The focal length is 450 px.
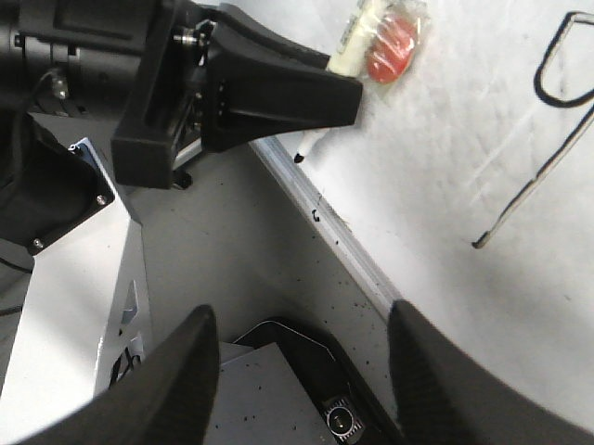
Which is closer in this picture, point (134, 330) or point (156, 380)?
point (156, 380)

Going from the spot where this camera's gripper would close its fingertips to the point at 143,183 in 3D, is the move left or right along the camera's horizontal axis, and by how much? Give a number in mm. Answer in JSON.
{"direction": "left", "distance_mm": 62}

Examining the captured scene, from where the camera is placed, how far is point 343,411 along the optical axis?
39.67 inches

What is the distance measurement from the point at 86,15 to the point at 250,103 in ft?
0.241

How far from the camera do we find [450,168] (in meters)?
0.206

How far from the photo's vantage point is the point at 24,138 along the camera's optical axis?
0.353 meters

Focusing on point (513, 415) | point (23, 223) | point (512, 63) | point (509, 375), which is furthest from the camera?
point (23, 223)

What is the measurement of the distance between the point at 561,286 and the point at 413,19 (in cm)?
12.8

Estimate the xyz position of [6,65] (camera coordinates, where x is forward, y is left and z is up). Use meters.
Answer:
(0.187, 0.120, 0.060)

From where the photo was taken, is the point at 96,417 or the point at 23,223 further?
the point at 23,223

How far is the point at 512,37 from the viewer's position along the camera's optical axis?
174 millimetres

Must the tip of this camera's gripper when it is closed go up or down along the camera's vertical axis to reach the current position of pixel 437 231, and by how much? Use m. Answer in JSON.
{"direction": "up", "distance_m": 0.023}

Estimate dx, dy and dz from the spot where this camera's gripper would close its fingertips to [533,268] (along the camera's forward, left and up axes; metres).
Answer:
(0.070, -0.094, 0.009)

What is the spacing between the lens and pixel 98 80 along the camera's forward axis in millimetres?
192

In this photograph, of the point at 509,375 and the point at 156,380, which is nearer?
the point at 156,380

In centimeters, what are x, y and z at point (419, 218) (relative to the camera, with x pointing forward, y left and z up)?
(22.5, -5.9, -0.3)

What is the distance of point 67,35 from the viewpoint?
0.182 metres

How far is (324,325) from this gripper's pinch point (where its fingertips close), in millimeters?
1099

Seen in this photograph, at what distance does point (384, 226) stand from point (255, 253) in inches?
42.23

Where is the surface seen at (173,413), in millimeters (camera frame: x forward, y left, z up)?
(79, 22, -35)

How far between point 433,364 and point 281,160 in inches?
9.01

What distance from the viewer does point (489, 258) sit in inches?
7.93

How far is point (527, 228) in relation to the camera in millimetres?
186

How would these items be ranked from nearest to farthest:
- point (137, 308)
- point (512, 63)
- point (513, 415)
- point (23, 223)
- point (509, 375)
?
1. point (513, 415)
2. point (512, 63)
3. point (509, 375)
4. point (23, 223)
5. point (137, 308)

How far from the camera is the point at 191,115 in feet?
0.653

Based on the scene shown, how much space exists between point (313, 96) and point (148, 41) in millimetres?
74

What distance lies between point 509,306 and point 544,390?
3.8 cm
